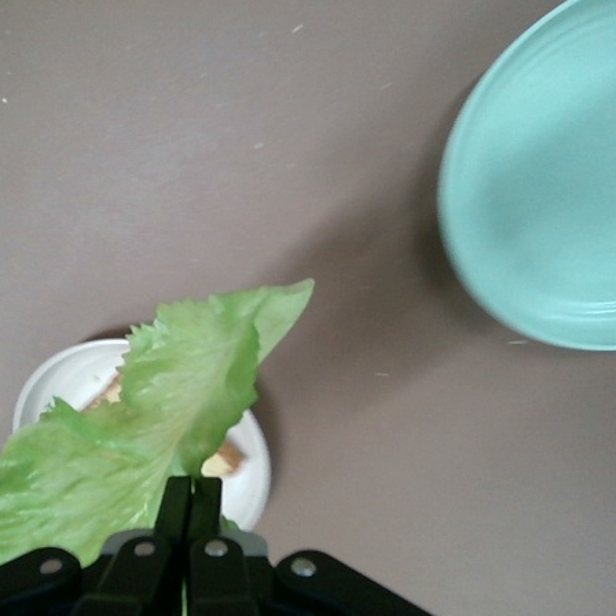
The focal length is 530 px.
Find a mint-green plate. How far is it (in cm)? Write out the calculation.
Pixel: (553, 179)
Endpoints: (553, 11), (553, 343)
Size in pixels = 343 - 11 = 332 px
Actual size: about 18.0 cm
Distance = focal length * actual size / size in pixels = 530 * 18.0 / 332 = 28.7 cm
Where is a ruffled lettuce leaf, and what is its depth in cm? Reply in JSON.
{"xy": [80, 477], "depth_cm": 16.2}
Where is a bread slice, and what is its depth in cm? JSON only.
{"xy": [233, 457], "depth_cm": 39.9}
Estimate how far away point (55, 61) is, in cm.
34.0
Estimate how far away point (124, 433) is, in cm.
15.9
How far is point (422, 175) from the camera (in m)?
0.323
